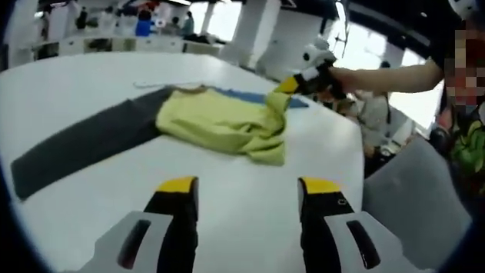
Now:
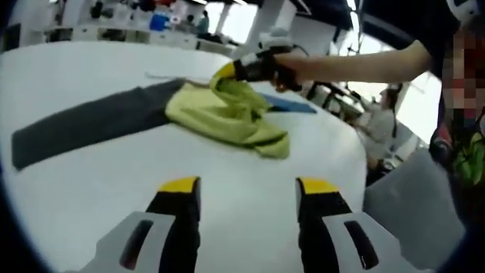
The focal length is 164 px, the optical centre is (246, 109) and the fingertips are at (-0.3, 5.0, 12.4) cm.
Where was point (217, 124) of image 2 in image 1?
[210, 132]
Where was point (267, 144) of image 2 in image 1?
[263, 150]
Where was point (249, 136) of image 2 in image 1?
[244, 144]
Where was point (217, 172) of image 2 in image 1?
[215, 182]
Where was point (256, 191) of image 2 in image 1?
[255, 197]
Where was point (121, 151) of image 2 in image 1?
[117, 169]
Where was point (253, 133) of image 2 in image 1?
[248, 140]
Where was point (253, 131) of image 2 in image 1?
[247, 138]
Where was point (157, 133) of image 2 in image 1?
[149, 147]
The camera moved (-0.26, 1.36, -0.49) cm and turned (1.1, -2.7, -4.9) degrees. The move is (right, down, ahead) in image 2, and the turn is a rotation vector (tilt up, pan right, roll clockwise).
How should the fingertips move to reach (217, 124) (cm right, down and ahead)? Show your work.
Same point in image 1: (210, 132)
Lens distortion: small
Without the rotation = (210, 132) rotated by (-1.1, 2.7, 4.9) degrees = (216, 132)
Disparity in y = 132 - 124 = 8 px, too small to triangulate
Depth: about 27.0 cm
Right of the camera = (x - centre x) * depth / focal length = (217 - 246) * 27.0 / 164 = -4.8 cm
Down from the camera = (y - centre y) * depth / focal length = (124 - 109) * 27.0 / 164 = 2.5 cm
From the fingertips = (right, down, depth) - fingertips = (-4.8, 2.5, 27.0) - (-0.3, 5.0, 12.4) = (-4.5, -2.5, 14.6) cm
Would the fingertips close on that exact spot? no
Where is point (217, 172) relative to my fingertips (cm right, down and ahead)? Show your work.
Same point in image 1: (215, 182)
Lens distortion: too large to triangulate
Depth: about 20.5 cm
Right of the camera: about -3.9 cm
Down from the camera: about 8.4 cm
From the fingertips = (right, down, depth) - fingertips = (-3.9, 8.4, 20.5) - (-0.3, 5.0, 12.4) = (-3.6, 3.4, 8.1) cm
Would the fingertips close on that exact spot? no
